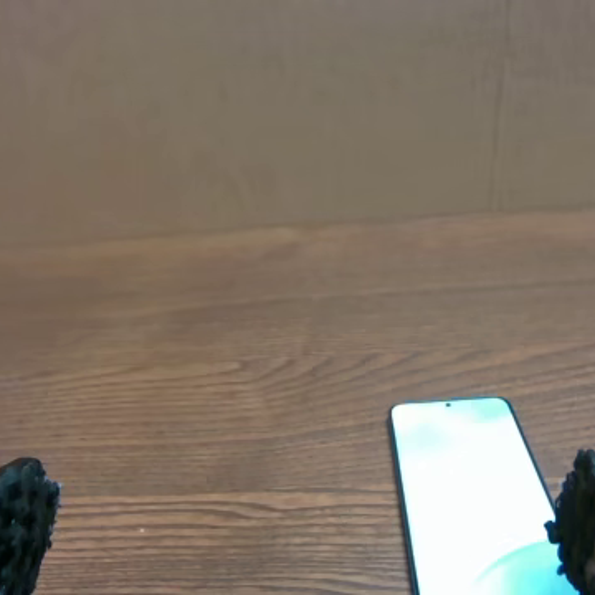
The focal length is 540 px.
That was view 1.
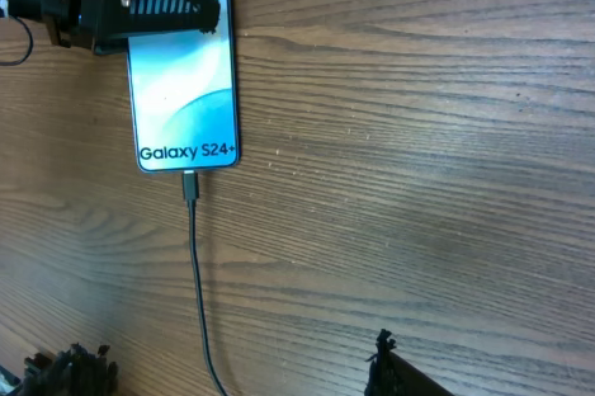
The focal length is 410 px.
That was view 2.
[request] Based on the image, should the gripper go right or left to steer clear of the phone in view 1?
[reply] left
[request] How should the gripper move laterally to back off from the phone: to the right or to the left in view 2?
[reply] right
